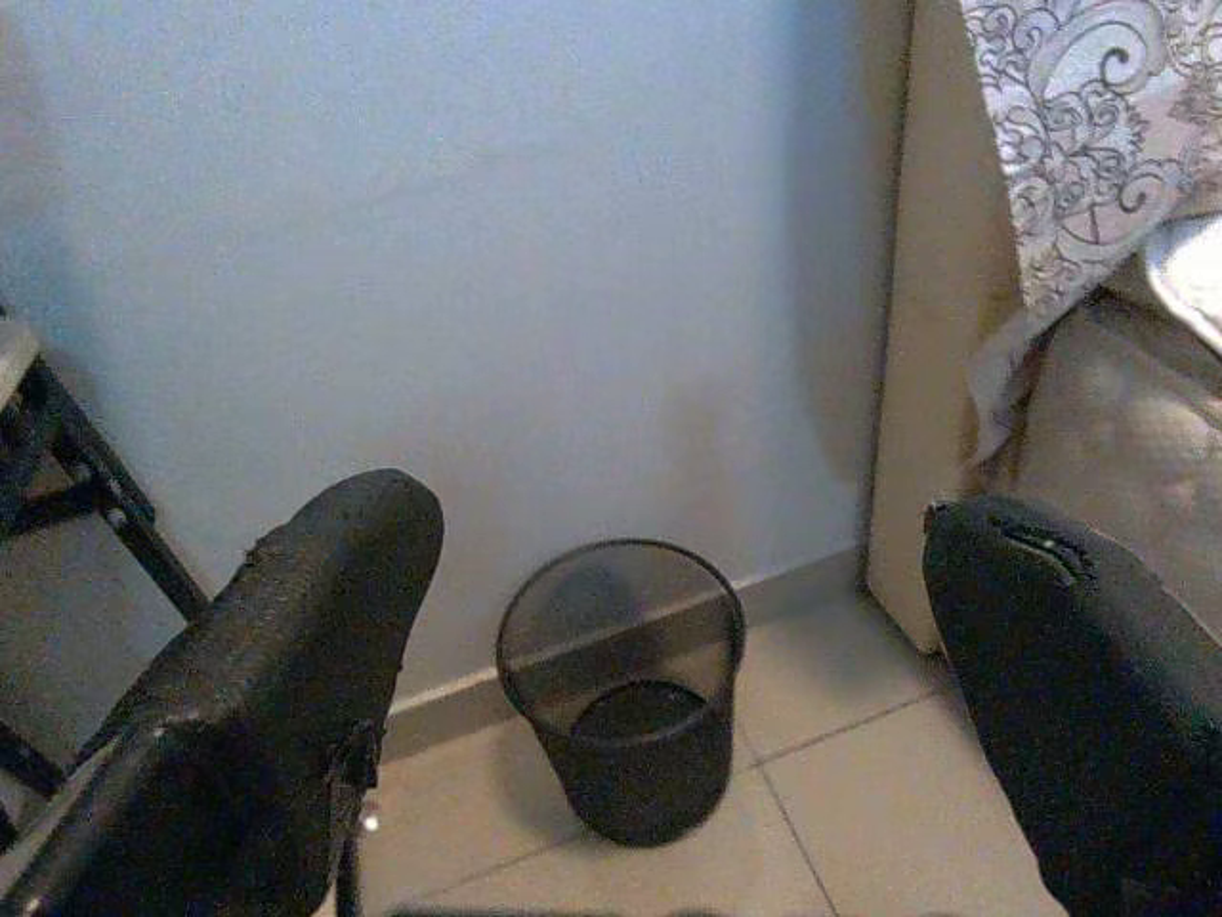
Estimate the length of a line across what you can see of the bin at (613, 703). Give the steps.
True size ≈ 31.6 cm
Opposite edges: (601, 836), (630, 540)
Size in pixels = √((630 - 601)² + (836 - 540)²) = 297 px
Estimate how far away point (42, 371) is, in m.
0.56
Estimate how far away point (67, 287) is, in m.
0.58
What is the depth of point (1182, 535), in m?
0.52
